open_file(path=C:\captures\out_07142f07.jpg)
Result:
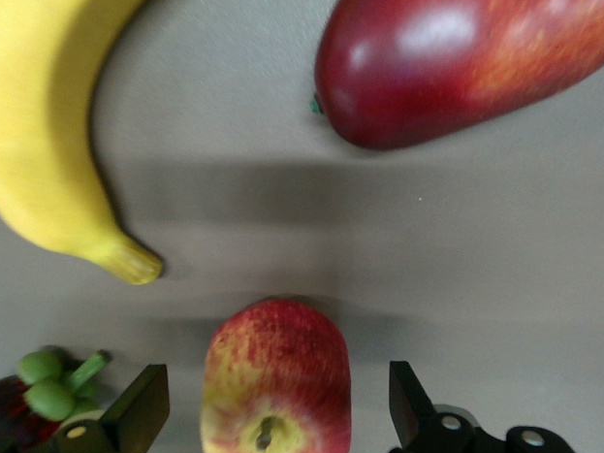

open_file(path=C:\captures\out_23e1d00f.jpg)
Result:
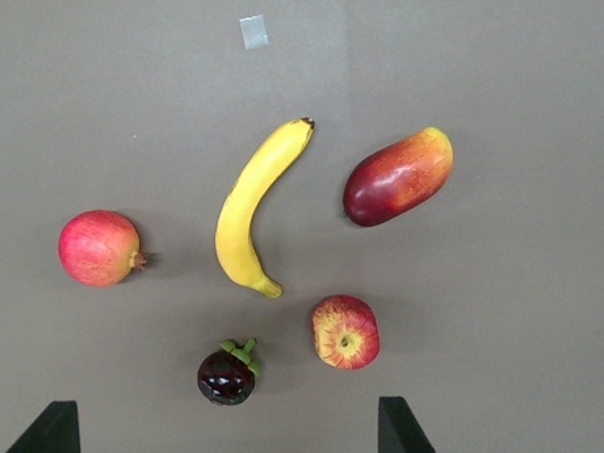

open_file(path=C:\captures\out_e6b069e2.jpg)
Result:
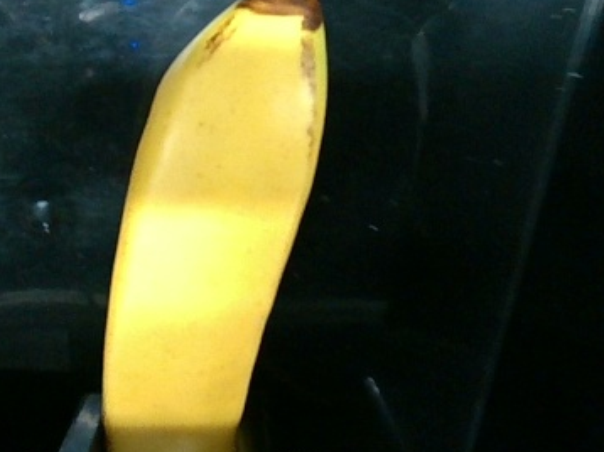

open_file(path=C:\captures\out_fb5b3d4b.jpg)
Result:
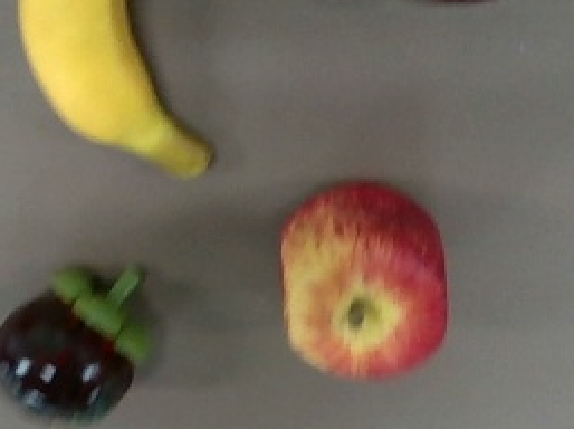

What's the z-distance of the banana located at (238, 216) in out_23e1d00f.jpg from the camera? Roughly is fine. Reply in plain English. Depth: 20 in.
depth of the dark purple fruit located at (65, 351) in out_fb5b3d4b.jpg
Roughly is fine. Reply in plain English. Roughly 14 in from the viewpoint.
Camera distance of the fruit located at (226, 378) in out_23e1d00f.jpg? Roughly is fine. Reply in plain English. Estimated at 21 in.
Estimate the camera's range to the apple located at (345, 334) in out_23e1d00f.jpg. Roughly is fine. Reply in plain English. The depth is 20 in.
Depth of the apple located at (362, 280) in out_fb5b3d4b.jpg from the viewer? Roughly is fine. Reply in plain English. It's about 13 in away.
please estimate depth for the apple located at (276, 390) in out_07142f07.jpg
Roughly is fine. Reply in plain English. It's about 6 in away.
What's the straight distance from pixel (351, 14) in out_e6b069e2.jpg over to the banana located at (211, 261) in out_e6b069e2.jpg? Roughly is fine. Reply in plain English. Looks like 3 in.
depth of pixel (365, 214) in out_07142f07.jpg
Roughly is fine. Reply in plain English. Approximately 7 in.
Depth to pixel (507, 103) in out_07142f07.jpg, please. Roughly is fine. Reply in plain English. About 5 in from the camera.
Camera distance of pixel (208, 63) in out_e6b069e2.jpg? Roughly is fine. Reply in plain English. Approximately 5 in.
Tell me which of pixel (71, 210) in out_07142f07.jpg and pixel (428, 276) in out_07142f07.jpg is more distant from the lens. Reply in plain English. That's pixel (428, 276) in out_07142f07.jpg.
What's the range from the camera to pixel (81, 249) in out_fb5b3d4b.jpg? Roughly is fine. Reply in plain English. Estimated at 15 in.
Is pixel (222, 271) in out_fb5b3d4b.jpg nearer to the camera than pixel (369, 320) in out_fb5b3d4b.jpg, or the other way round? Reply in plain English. Pixel (369, 320) in out_fb5b3d4b.jpg is nearer.
